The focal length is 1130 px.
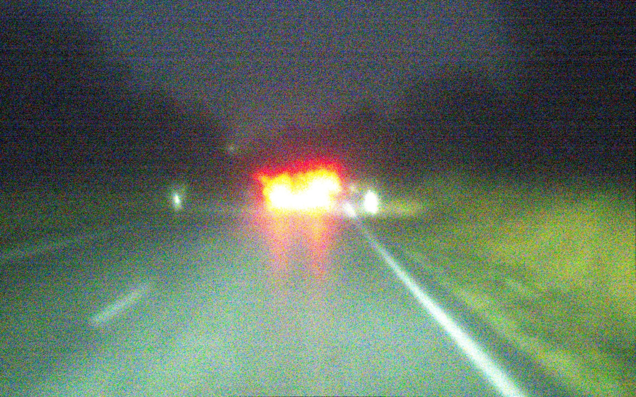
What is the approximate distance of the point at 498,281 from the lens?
17782 millimetres

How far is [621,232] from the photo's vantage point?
21.2m

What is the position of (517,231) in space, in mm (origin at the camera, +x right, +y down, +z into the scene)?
(4925, 896, 27714)

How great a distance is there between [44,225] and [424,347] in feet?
94.2

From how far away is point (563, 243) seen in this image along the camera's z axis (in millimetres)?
23137

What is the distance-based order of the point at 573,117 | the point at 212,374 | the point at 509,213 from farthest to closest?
the point at 509,213
the point at 573,117
the point at 212,374

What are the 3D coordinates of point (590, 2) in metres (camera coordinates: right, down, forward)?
(6.10, -4.26, 25.23)

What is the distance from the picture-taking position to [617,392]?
803 centimetres

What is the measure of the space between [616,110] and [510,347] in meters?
15.3

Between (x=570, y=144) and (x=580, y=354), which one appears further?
(x=570, y=144)

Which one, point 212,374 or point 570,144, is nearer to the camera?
point 212,374

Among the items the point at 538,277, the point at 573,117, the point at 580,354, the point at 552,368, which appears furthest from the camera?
the point at 573,117

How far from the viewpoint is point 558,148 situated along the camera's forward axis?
1192 inches

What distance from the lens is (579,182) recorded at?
96.8ft

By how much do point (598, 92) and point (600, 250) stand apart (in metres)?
7.81

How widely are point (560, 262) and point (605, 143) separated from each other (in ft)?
24.4

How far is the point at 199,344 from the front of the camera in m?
10.3

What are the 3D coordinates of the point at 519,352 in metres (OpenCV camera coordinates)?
(1.82, 1.40, 10.14)

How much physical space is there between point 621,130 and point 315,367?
17844 mm

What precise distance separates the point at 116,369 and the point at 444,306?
18.4ft

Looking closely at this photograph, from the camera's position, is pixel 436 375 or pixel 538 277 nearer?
pixel 436 375

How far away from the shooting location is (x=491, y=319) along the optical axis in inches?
489

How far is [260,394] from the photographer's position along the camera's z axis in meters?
8.03
